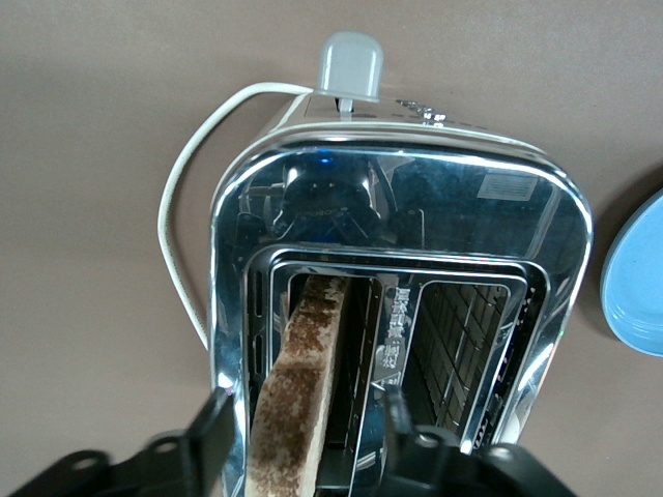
Suppose someone nudged the toaster farther from the gripper. In the camera's view, would it shift left or right? Answer: right
With the gripper at the image centre, which of its sides is less likely to bump the blue plate seen at (632, 280), left or right? Answer: left
